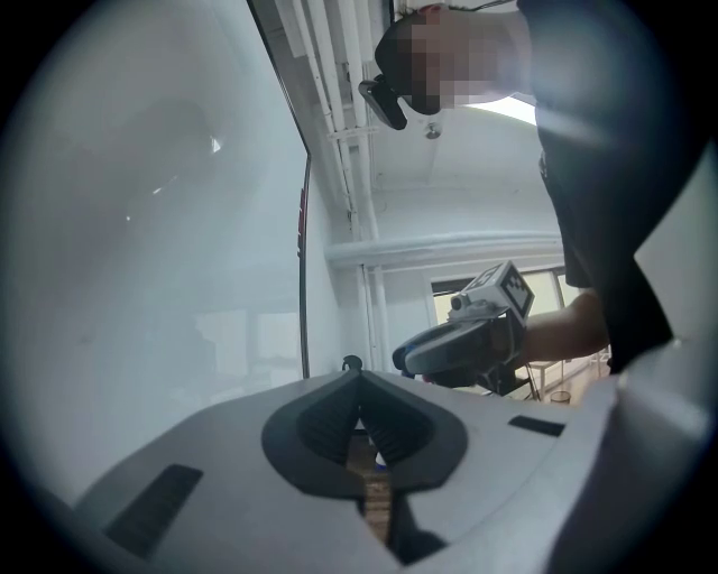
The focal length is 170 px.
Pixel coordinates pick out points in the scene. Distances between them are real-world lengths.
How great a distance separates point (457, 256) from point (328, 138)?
1950mm

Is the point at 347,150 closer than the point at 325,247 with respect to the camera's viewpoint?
Yes

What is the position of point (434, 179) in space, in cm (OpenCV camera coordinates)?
(116.0, -166.3, 223.5)

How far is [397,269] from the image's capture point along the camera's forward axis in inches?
82.51

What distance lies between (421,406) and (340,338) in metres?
1.909

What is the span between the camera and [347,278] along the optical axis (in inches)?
82.85

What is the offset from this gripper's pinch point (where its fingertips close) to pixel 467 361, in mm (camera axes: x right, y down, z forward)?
(99, 21, 34)

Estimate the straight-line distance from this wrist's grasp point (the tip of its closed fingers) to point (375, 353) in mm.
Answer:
1752

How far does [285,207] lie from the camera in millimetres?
258

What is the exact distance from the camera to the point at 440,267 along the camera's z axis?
2.151m

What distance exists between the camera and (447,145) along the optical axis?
5.631ft

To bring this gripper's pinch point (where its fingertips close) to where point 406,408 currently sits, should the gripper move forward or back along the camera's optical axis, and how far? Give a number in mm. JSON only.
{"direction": "back", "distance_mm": 47}

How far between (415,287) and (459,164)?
1.987 m

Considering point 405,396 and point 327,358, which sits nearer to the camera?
point 405,396

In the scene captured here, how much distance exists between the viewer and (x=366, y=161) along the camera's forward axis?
4.801 ft

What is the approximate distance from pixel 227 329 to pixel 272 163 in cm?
24.7

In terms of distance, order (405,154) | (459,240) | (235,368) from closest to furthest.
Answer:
(235,368), (459,240), (405,154)

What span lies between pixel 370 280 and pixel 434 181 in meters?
1.887

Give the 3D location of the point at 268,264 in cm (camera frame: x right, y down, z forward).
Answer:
(-11.7, -3.0, 20.2)

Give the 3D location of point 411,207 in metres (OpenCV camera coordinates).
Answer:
(0.705, -1.088, 2.140)

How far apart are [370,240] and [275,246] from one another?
1.575 metres

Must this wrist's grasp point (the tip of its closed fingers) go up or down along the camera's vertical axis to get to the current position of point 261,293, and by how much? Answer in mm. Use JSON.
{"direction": "up", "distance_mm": 46}

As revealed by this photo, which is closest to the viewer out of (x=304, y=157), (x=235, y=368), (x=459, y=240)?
(x=235, y=368)

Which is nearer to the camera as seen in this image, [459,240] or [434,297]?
[459,240]

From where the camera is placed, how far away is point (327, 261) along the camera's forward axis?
1743 mm

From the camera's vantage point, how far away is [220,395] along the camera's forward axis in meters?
0.099

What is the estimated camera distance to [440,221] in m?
2.060
